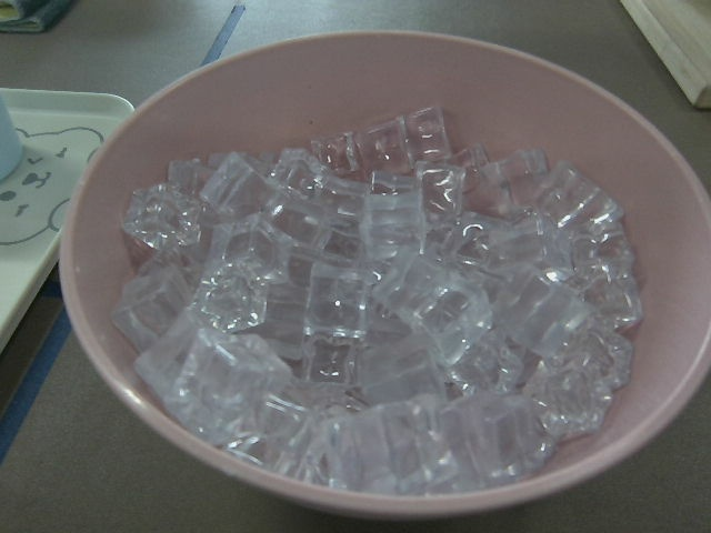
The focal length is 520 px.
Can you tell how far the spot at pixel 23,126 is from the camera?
around 340 mm
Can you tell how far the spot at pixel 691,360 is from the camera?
around 137 mm
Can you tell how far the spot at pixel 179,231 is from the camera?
around 189 mm
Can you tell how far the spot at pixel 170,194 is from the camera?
around 192 mm
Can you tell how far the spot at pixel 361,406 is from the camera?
around 171 mm
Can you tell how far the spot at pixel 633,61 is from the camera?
around 402 mm
